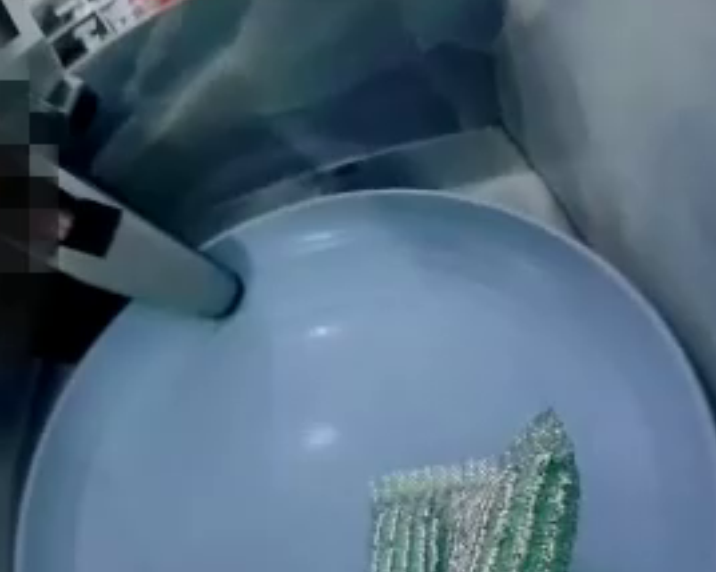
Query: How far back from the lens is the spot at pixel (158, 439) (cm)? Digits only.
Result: 18.1
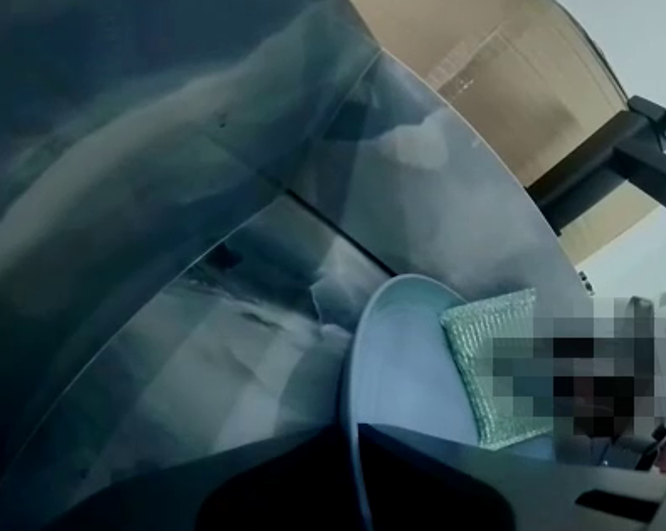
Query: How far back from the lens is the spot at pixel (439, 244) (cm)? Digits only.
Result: 20.2
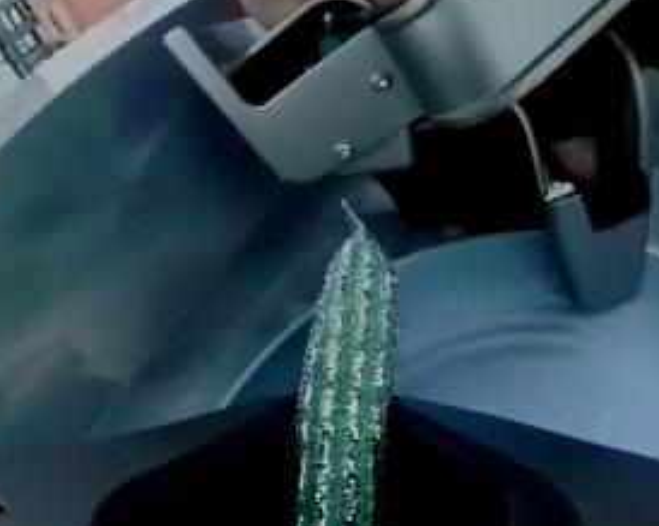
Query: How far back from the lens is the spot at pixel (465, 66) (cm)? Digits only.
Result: 7.7
